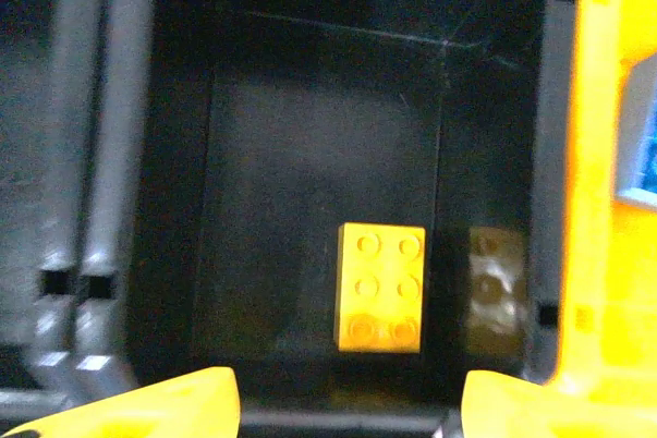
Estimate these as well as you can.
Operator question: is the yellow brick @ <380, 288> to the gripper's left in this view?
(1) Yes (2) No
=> 2
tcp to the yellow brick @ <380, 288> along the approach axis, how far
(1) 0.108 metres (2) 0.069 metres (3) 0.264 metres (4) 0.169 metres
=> 2
